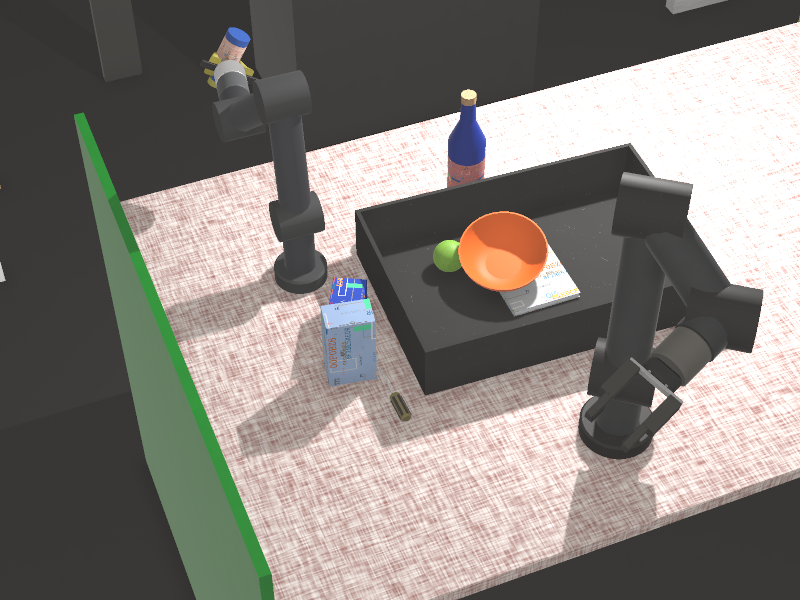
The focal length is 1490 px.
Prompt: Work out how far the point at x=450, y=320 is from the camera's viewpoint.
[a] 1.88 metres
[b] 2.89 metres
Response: [b]

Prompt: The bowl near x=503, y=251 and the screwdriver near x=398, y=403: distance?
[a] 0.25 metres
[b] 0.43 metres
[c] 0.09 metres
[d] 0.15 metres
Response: [b]

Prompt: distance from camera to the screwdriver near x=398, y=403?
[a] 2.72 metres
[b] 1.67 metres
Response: [a]

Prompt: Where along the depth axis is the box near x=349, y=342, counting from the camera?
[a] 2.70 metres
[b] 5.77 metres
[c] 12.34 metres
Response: [a]

